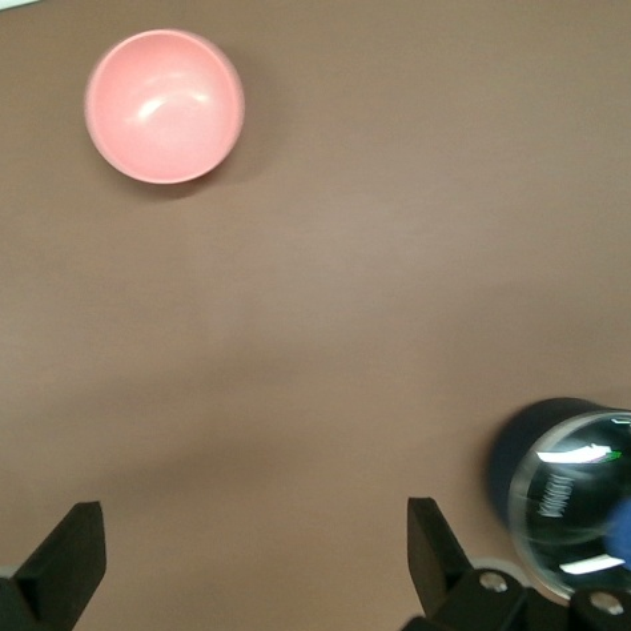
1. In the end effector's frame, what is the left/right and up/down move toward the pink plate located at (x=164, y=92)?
10.8cm left, 24.1cm up
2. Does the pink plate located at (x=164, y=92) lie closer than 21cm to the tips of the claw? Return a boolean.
false
